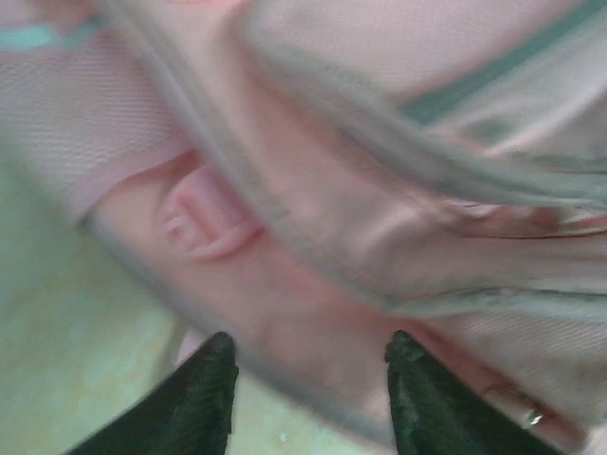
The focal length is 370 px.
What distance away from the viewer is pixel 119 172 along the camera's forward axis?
0.718 feet

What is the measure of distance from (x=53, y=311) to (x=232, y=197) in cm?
10.9

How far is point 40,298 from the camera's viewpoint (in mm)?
173

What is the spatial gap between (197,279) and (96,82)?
135mm

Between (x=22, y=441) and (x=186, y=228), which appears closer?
(x=22, y=441)

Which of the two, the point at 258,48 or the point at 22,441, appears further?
the point at 258,48

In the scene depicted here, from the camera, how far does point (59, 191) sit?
0.214m

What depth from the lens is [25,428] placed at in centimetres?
16.3

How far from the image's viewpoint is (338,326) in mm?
227

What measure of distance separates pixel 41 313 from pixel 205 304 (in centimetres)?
8.2

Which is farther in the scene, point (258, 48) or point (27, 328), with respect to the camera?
point (258, 48)

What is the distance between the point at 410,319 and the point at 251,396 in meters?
0.104

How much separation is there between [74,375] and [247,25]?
0.215 meters

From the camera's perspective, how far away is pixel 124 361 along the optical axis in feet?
0.578

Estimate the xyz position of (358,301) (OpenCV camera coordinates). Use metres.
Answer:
(0.036, 0.046, 0.231)

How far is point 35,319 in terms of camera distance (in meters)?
0.172

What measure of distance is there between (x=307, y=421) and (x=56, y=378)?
4.77 inches

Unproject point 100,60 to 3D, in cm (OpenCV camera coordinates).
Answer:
(-12.4, -10.3, 22.7)

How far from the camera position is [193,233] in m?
0.224

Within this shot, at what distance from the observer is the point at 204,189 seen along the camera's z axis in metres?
0.225

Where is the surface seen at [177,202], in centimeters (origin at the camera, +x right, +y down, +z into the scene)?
(-7.4, -1.5, 22.3)
